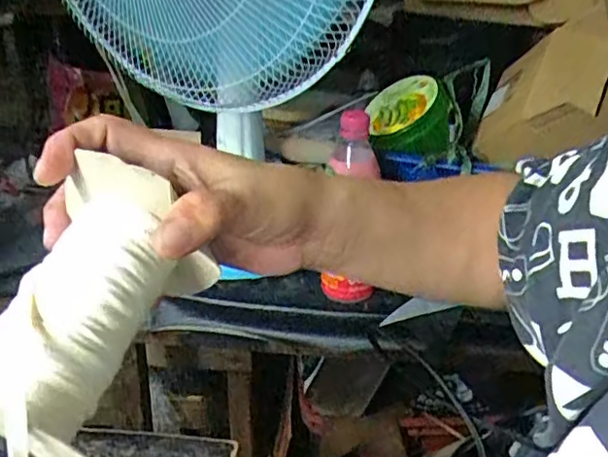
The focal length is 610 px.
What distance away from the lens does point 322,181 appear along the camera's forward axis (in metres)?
0.314

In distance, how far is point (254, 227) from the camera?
27.7cm

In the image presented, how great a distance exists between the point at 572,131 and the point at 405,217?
36.4 centimetres

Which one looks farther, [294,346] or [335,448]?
[335,448]

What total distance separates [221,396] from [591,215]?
91.2 centimetres

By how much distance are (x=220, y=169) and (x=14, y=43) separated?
7.173ft

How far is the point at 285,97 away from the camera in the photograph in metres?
0.641

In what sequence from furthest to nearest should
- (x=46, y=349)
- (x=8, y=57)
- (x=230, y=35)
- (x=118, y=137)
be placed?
1. (x=8, y=57)
2. (x=230, y=35)
3. (x=118, y=137)
4. (x=46, y=349)

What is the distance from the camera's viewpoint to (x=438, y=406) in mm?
1020

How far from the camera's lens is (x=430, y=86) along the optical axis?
675 millimetres

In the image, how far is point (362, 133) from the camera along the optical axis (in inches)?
24.72

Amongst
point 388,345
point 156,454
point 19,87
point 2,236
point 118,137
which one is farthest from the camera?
point 19,87

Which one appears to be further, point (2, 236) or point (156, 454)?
point (2, 236)

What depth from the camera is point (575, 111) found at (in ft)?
2.037

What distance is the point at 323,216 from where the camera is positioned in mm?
310

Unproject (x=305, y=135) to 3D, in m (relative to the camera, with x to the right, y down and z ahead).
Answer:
(0.002, -0.141, 0.929)

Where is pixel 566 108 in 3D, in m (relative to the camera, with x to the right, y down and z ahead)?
(0.266, -0.121, 0.617)

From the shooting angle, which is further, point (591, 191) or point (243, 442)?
point (243, 442)

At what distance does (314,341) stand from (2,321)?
49.0 cm

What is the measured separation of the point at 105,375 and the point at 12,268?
2.883 ft

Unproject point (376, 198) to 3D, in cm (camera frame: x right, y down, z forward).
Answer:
(4.0, -1.6, 33.4)

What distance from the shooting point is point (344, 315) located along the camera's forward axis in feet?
2.270

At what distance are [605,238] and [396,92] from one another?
1.473 ft
